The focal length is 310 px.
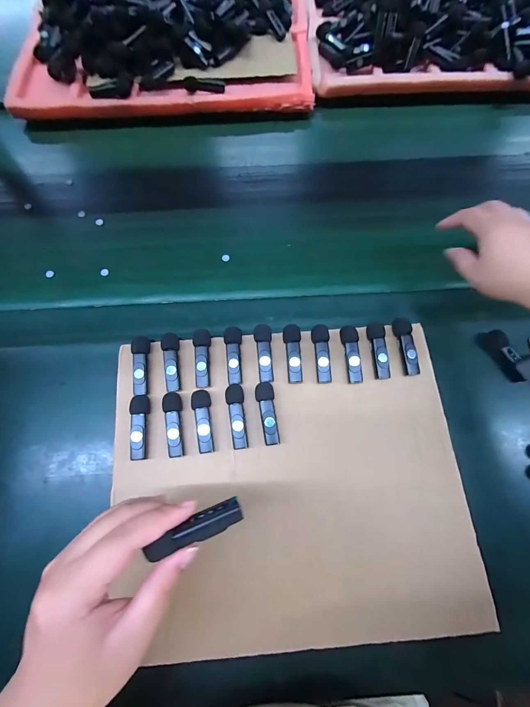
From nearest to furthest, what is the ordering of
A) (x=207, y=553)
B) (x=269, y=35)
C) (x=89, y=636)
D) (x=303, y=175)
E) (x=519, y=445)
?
(x=89, y=636)
(x=207, y=553)
(x=519, y=445)
(x=303, y=175)
(x=269, y=35)

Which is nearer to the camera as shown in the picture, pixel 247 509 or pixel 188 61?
pixel 247 509

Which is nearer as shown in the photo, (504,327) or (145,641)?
(145,641)

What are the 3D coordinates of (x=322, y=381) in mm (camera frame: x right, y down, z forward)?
(62, 30, 336)

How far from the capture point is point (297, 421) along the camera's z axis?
1.084 ft

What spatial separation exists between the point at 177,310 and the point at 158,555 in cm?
28.6

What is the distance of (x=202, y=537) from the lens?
0.199 metres

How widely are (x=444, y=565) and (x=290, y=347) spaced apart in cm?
25.4

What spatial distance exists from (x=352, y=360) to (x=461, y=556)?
20.8 centimetres

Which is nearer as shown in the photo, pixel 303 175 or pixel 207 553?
pixel 207 553

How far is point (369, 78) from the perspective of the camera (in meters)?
0.521

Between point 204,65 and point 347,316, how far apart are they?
0.478 m

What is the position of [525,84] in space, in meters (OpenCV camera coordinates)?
(0.425, -0.438, 0.507)

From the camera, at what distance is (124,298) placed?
416 millimetres

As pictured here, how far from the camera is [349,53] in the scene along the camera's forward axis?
528 mm

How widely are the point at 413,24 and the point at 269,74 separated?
9.61 inches

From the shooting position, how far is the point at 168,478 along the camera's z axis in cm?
31.5

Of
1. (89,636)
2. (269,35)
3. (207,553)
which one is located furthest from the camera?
(269,35)

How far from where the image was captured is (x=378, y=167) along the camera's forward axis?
1.649 feet

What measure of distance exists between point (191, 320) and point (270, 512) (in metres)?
0.239

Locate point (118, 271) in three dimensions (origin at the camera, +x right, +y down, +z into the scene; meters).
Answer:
(-0.202, -0.113, 0.429)

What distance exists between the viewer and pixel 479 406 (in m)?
0.396

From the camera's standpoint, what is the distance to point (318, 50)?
1.763 feet
